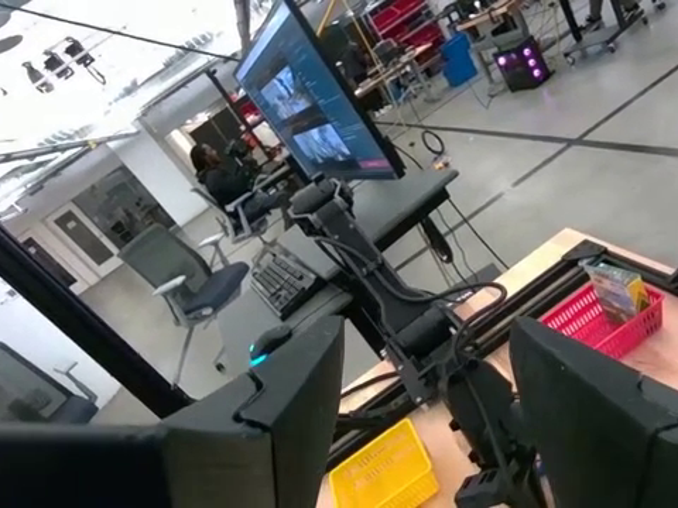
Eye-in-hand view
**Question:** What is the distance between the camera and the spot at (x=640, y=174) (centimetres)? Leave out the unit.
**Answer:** 248.5

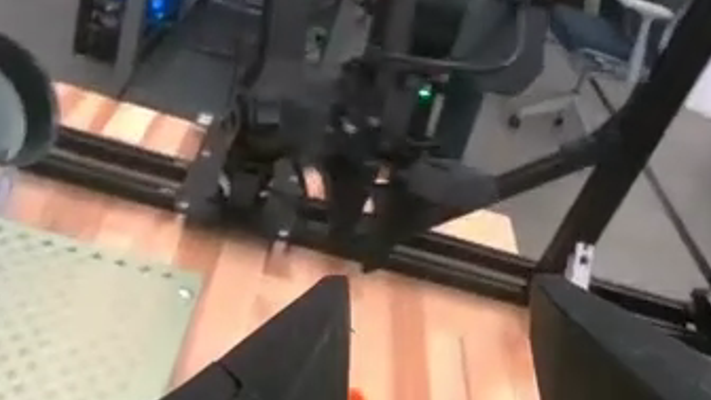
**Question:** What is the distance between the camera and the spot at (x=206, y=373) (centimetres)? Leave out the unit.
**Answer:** 7.3

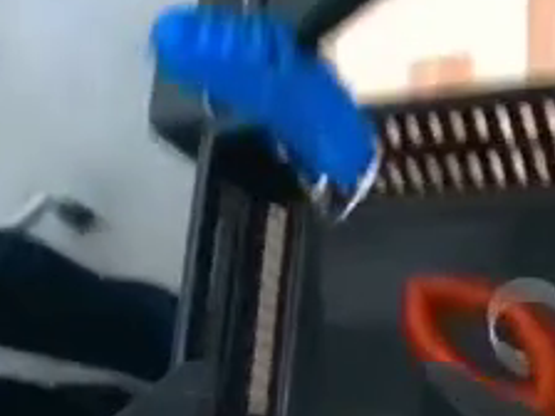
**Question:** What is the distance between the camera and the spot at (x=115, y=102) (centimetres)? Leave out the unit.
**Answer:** 156.1

